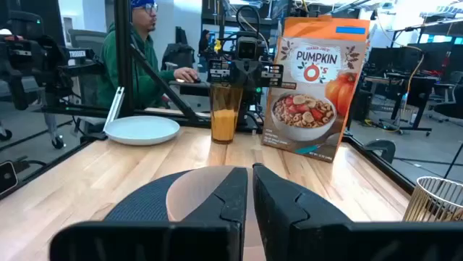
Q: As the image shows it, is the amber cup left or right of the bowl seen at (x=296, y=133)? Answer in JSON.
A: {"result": "left"}
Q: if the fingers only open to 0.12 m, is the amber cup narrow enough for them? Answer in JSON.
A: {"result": true}
